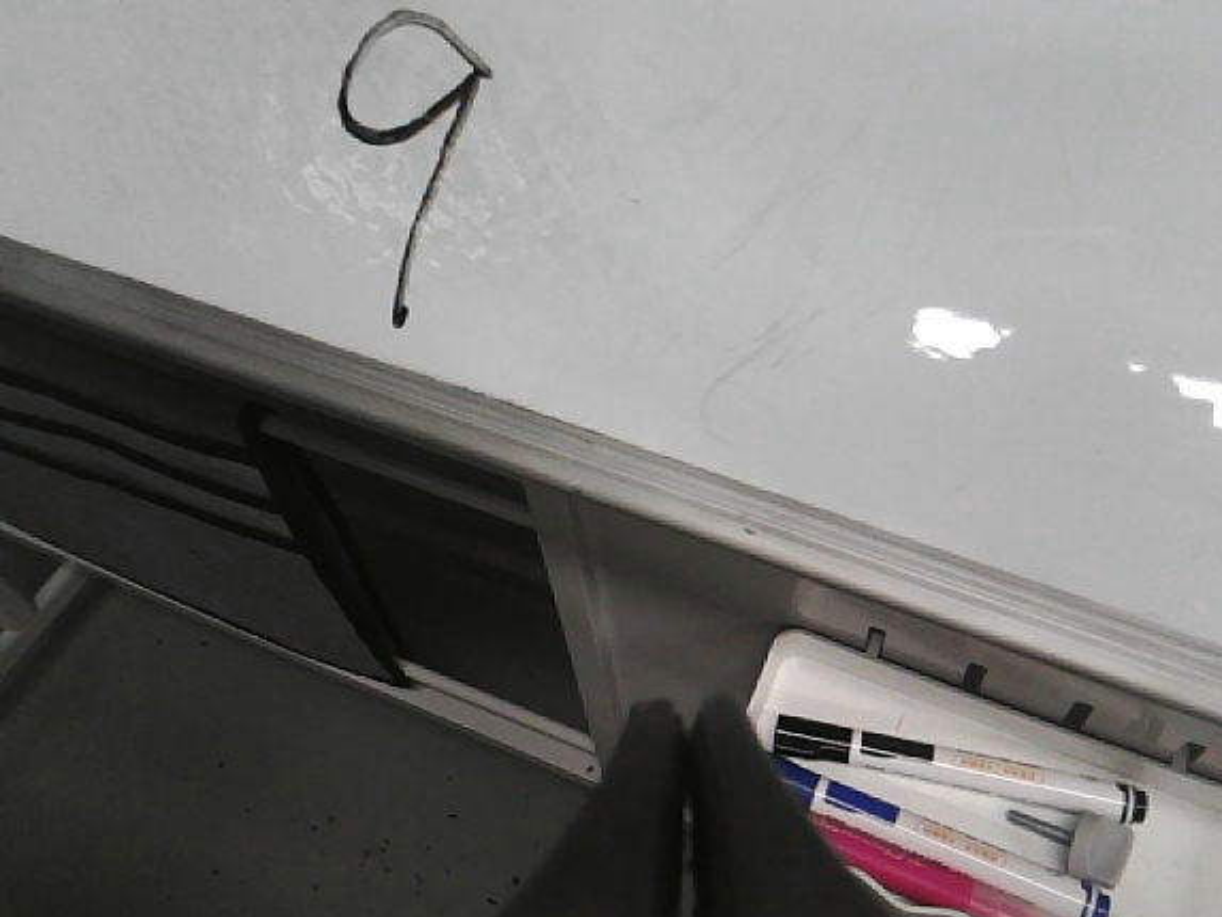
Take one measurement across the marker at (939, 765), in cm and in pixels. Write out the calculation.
Physical size ≈ 14.5 cm
Endpoints: (772, 732), (1148, 807)
Size in the image = √((1148 - 772)² + (807 - 732)²) = 383 px
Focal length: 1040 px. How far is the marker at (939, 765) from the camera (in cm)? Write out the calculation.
Depth = focal length × physical size / size in the image = 1040 × 14.5 / 383 = 39.4 cm
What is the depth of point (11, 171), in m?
0.370
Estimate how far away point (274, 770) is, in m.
1.149
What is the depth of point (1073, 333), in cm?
26.6
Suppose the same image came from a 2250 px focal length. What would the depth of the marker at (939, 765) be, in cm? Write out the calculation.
Depth = focal length × physical size / size in the image = 2250 × 14.5 / 383 = 85.2 cm
